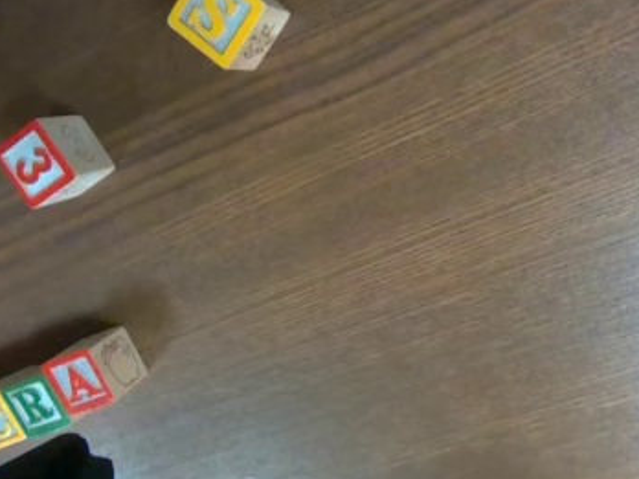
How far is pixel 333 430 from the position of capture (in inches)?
12.11

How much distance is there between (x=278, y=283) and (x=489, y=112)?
0.127 meters

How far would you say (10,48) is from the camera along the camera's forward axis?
29.9cm

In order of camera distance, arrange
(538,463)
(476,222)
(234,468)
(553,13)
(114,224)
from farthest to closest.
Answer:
(234,468)
(114,224)
(538,463)
(476,222)
(553,13)

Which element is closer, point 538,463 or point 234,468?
point 538,463

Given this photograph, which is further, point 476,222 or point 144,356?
point 144,356

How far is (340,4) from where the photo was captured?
25.3cm

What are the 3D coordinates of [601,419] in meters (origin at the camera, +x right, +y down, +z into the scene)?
(0.135, 0.086, 0.269)

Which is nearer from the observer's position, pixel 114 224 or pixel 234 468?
pixel 114 224

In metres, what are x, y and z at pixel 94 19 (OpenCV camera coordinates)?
(-0.101, -0.100, 0.284)

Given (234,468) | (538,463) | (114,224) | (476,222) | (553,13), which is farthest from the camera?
(234,468)

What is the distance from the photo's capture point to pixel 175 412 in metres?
0.330

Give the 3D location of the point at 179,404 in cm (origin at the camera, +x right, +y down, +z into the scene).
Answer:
(-7.4, 8.9, 32.8)

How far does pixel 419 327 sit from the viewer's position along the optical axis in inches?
11.06

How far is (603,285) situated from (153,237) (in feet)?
0.706

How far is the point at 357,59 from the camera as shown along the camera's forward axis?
0.257 m

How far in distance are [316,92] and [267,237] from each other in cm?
7.2

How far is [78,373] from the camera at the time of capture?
0.989 ft

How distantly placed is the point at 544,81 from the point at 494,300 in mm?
98

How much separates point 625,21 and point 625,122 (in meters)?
0.040

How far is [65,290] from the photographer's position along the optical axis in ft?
1.073

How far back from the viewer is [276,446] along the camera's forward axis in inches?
12.57

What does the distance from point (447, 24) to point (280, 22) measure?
0.070 m
